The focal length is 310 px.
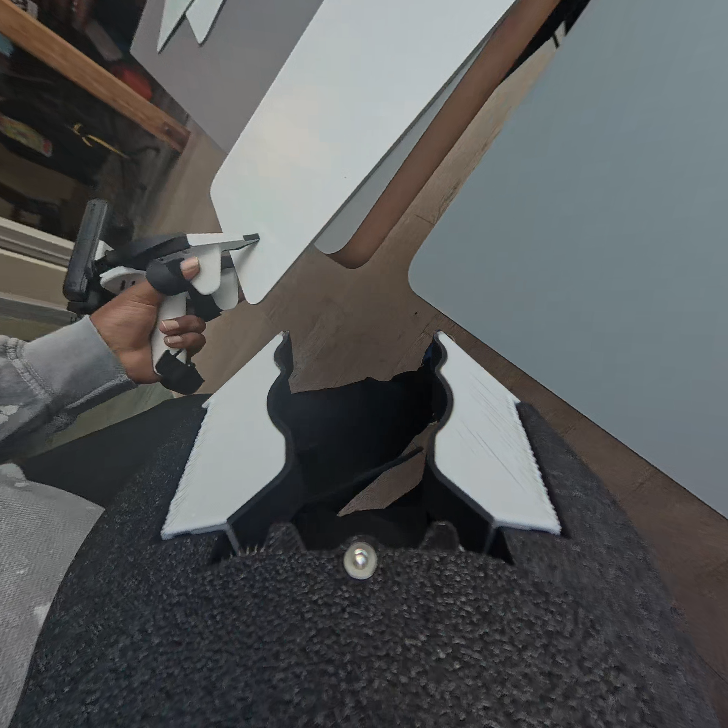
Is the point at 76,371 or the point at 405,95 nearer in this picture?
the point at 405,95

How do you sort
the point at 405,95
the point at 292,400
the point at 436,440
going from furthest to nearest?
the point at 292,400 > the point at 405,95 > the point at 436,440

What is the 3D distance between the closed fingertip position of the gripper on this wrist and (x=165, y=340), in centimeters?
25.3

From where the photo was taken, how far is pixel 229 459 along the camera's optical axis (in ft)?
0.24

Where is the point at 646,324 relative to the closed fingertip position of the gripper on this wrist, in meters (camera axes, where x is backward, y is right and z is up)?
(-0.002, 0.143, 0.006)

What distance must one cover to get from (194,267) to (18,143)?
391.1cm

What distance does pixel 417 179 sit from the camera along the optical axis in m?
0.24

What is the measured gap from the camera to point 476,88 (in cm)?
21.3

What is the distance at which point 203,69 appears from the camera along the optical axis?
0.50 m

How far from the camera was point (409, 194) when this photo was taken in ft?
0.80

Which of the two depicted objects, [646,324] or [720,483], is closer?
[720,483]

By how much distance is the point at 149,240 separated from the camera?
280 millimetres

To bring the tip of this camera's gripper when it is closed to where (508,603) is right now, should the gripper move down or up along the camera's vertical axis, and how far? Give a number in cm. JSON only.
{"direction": "down", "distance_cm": 5.1}

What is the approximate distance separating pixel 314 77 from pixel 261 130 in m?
0.08

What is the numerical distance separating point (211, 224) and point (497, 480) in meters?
2.50

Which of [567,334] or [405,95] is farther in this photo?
[405,95]

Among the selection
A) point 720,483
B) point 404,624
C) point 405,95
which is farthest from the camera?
point 405,95

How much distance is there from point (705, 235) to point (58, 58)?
11.121 ft

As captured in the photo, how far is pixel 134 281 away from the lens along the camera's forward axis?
0.971 feet

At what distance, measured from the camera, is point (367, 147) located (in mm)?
247

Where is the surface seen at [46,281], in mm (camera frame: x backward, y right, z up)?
(-2510, -2612, 675)

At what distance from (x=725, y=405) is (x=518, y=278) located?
112mm

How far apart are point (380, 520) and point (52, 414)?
34.0 cm

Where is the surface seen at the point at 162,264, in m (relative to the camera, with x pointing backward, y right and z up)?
(-0.284, -0.187, 0.093)

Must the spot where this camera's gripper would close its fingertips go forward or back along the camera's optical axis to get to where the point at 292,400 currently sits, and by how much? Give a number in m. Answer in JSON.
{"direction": "forward", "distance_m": 0.251}

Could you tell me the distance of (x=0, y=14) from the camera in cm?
176.5

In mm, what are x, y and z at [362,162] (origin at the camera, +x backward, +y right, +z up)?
(-248, -1, 163)
